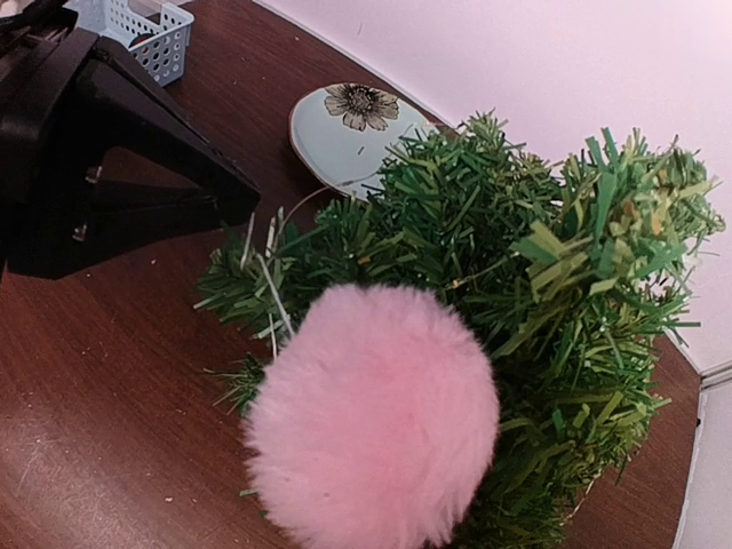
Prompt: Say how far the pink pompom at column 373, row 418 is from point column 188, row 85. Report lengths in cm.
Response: 48.4 centimeters

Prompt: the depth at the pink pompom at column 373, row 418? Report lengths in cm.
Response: 5.2 centimeters

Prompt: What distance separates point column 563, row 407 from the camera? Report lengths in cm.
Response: 7.7 centimeters

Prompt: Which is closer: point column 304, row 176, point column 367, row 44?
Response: Point column 304, row 176

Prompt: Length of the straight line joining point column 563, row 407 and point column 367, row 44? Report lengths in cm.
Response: 59.8 centimeters

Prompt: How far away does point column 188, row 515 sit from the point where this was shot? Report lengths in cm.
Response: 22.3 centimeters

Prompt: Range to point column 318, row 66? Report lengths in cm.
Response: 49.4 centimeters

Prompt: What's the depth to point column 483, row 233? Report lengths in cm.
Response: 14.7 centimeters

